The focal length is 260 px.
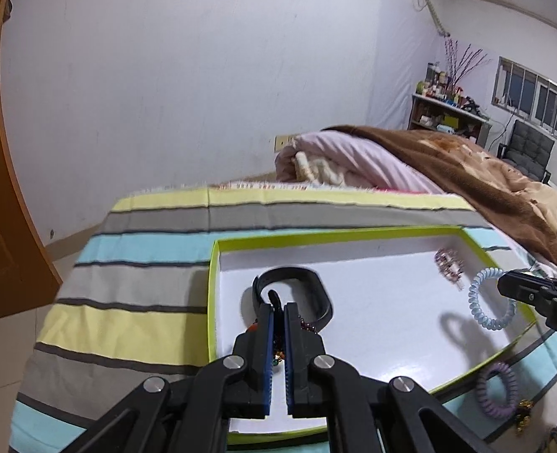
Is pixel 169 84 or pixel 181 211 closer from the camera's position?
pixel 181 211

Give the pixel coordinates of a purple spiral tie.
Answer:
[496,394]

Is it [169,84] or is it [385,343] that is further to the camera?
[169,84]

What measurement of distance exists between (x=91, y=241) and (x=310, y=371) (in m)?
0.280

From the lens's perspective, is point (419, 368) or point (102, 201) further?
point (102, 201)

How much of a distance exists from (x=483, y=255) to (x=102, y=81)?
3.897 ft

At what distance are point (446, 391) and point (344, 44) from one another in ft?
5.489

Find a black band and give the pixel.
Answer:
(314, 287)

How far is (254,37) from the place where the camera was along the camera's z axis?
3.161 ft

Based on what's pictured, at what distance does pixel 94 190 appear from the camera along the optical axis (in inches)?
35.51

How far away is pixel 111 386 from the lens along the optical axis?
11.6 cm

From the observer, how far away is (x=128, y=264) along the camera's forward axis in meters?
0.212

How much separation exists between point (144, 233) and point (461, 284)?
34.5cm

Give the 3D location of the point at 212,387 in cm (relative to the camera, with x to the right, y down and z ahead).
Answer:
(-1.8, 4.3, 5.8)

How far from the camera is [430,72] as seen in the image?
182.9 cm

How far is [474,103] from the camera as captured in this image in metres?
1.487

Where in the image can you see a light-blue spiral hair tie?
(486,300)

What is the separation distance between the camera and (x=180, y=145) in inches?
41.64

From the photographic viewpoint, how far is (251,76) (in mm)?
1071

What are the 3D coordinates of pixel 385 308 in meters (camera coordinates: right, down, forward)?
(0.089, 0.066, 0.192)

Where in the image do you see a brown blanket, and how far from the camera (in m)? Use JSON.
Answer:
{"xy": [490, 178], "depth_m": 0.647}
